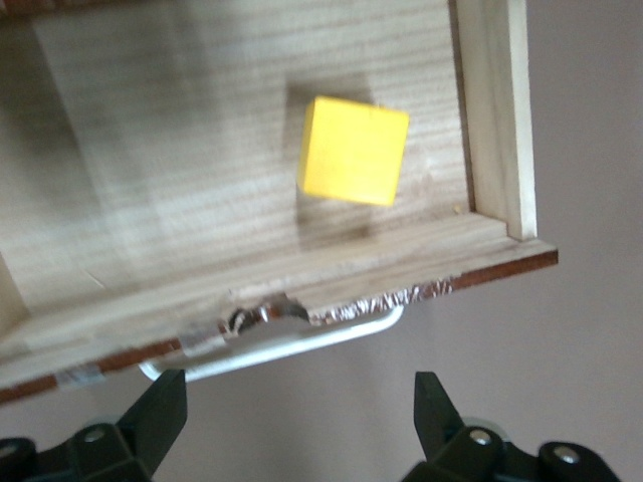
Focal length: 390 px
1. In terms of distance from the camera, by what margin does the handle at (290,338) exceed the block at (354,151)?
approximately 4.3 cm
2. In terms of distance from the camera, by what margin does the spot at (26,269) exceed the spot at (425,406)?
approximately 10.4 cm
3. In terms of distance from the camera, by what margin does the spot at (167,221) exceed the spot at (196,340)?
approximately 4.9 cm
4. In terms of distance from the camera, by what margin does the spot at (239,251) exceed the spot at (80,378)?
approximately 6.3 cm
